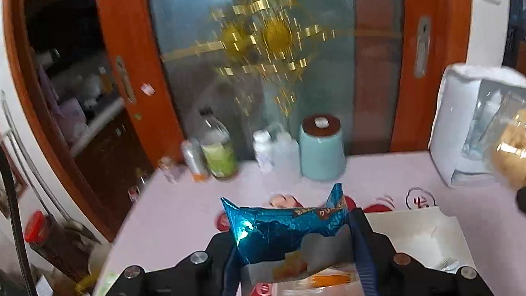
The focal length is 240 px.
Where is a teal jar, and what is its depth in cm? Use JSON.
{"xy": [321, 137], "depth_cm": 49.8}
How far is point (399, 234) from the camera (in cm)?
40.4
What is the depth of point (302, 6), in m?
0.435
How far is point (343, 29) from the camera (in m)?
0.471
